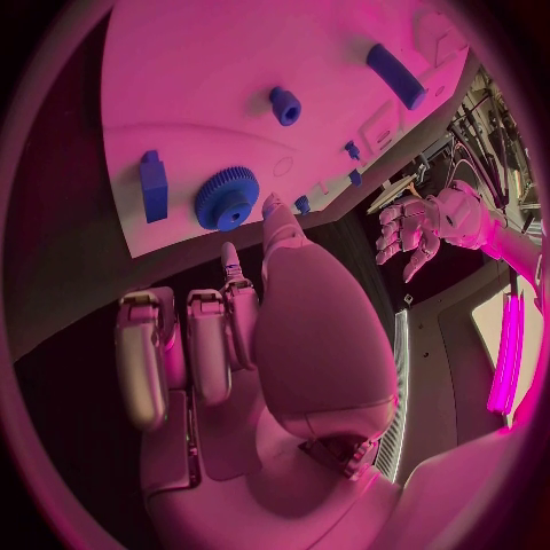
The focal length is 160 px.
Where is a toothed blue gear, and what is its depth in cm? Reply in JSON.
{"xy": [229, 195], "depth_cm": 11.7}
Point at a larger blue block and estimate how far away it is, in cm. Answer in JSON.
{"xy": [151, 171], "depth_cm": 5.6}
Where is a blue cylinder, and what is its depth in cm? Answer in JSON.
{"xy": [287, 109], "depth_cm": 5.8}
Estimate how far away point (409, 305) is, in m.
2.21
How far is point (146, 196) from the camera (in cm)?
5.4
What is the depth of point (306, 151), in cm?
13.7
